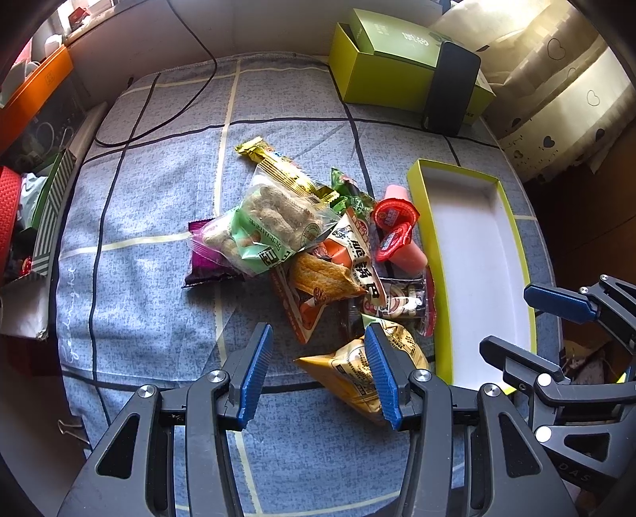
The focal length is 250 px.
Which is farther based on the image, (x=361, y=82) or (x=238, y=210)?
(x=361, y=82)

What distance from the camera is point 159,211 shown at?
22.7 cm

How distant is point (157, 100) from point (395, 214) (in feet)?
1.381

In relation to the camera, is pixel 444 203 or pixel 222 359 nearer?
pixel 222 359

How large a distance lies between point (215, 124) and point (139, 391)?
32.2cm

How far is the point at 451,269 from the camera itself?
0.249 meters

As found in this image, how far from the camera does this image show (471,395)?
6.6 cm

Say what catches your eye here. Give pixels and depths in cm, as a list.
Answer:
- gold bar wrapper [278,165]: 22.8 cm
- purple packet [207,265]: 19.2 cm
- orange crisp packet [322,278]: 17.8 cm

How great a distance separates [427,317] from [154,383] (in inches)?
10.53

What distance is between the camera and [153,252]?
216mm

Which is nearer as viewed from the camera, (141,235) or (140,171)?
(141,235)

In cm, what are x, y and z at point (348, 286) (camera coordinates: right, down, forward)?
(2.3, 1.4, 17.6)

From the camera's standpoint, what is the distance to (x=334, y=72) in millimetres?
325

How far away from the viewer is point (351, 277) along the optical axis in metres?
0.186

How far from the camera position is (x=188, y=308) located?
20.5 centimetres

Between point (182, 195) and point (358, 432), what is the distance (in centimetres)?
30.9

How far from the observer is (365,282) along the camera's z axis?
186mm

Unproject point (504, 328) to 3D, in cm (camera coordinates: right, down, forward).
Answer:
(24.2, 7.9, 23.8)
